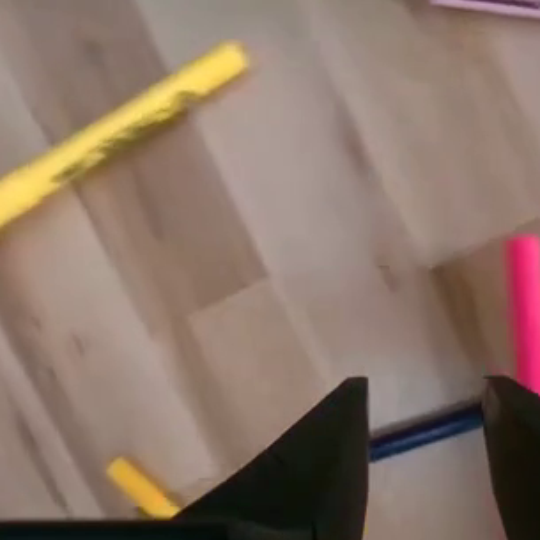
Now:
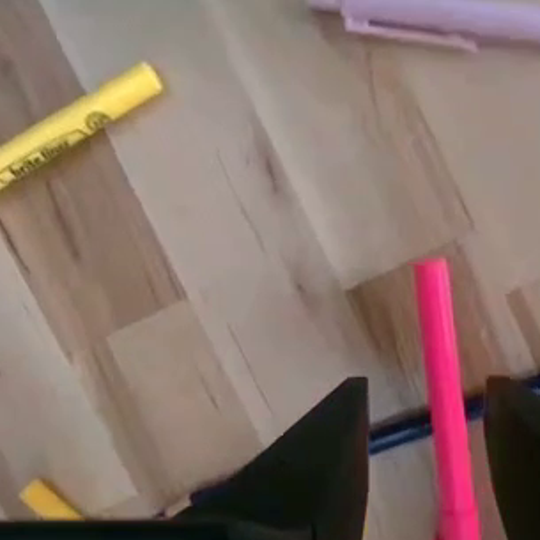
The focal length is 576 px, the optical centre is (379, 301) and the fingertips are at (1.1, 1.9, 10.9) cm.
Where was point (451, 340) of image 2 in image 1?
out of view
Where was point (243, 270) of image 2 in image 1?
[323, 247]
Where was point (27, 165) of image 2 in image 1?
[113, 144]
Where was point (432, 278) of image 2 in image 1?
[524, 255]
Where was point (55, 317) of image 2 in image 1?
[138, 296]
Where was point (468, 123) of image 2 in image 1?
out of view
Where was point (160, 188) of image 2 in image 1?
[244, 165]
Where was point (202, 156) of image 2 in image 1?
[286, 133]
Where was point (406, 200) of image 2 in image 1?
[491, 177]
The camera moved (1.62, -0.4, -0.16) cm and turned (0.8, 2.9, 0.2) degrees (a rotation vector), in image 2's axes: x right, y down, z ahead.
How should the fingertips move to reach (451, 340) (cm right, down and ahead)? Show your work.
Match in image 1: out of view, so can't triangulate
Estimated depth ≈ 15.0 cm
Right of the camera = (x − centre x) × depth ÷ focal length = (451 − 379) × 15.0 ÷ 576 = 1.9 cm
Down from the camera = (y − centre y) × depth ÷ focal length = (340 − 301) × 15.0 ÷ 576 = 1.0 cm
From the fingertips = (right, down, depth) − fingertips = (1.9, 1.0, 15.0) − (1.1, 1.9, 10.9) = (0.8, -0.9, 4.1) cm
Is that point where the fingertips would close? no
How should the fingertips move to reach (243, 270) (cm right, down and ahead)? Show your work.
Match in image 1: (323, 247)
Lens distortion: small
With the camera's turn undone = (323, 247) rotated by (-0.8, -2.9, -0.2) degrees = (293, 255)
Shift in x = 293 − 243 = 50 px
Pixels from centre = 293 − 379 = -86 px
Depth = (focal length × move right − pixels from centre × move ahead) ÷ shift = (576 × 1.62 − (-86) × (-0.16)) ÷ 50 = (933.12 − 13.76) ÷ 50 = 919.36 ÷ 50 = 18.4 cm
Right of the camera = (x − centre x) × depth ÷ focal length = (243 − 379) × 18.4 ÷ 576 = -4.3 cm
Down from the camera = (y − centre y) × depth ÷ focal length = (270 − 301) × 18.4 ÷ 576 = -1.0 cm
From the fingertips = (right, down, depth) − fingertips = (-4.3, -1.0, 18.4) − (1.1, 1.9, 10.9) = (-5.4, -2.9, 7.5) cm
Is that point where the fingertips would close? no
